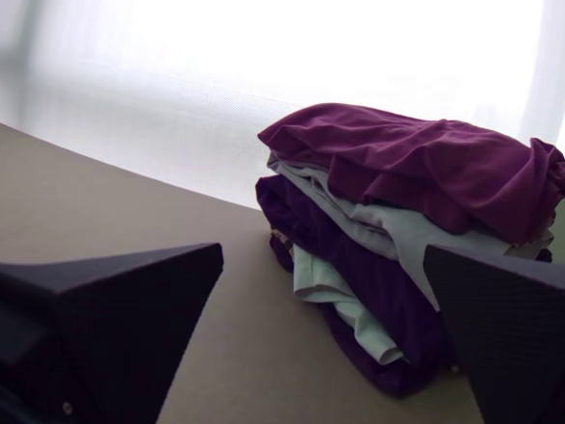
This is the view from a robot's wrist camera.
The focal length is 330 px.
Is pixel (417, 154) in front of pixel (155, 283), as seen from the camera?

No.

Estimate the distance between the camera and pixel (432, 410).

About 8.6 in.

Estimate the camera's range to pixel (355, 318).

About 11.3 in.

Distance of pixel (273, 293) from camera < 20 in?

Yes.

Determine whether pixel (477, 307) or pixel (506, 220) is closer to the camera.

Pixel (477, 307).

